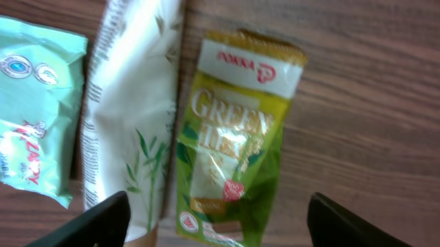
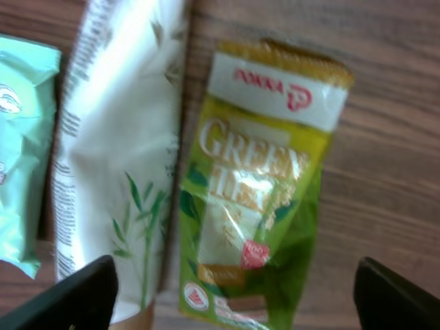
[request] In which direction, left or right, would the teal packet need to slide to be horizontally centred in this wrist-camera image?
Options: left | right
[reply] right
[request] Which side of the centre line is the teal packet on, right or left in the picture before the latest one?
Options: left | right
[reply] left
